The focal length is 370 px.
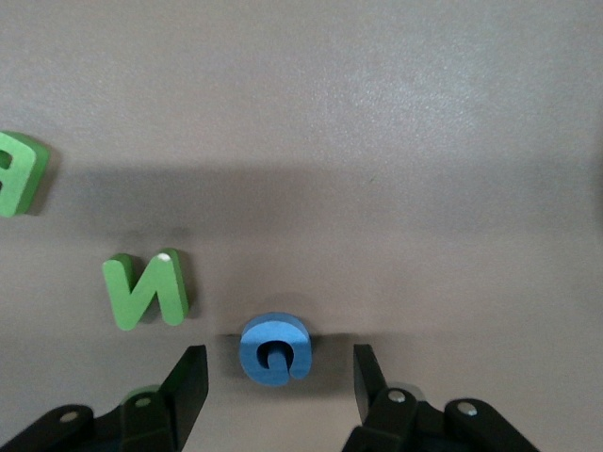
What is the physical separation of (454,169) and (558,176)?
4.3 cm

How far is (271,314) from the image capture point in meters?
0.159

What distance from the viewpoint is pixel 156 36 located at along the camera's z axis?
136mm

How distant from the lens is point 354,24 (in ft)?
0.444

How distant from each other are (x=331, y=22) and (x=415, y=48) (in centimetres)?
3.3

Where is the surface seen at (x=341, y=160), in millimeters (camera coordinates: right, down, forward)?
(15, -27, 146)

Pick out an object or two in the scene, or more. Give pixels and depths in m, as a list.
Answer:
- blue rounded letter (274, 349): 0.158 m

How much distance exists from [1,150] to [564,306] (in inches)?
9.52

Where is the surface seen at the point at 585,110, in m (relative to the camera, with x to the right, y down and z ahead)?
(0.111, -0.046, 0.143)

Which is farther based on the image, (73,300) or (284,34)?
(73,300)

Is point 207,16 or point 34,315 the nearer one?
point 207,16

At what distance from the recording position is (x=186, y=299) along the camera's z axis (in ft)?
0.513

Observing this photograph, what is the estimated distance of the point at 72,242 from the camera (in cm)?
15.3

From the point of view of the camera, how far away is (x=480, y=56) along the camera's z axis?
13.8cm

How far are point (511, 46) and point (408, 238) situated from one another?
83mm

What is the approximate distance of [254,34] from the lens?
0.136 meters

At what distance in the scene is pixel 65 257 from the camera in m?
0.155
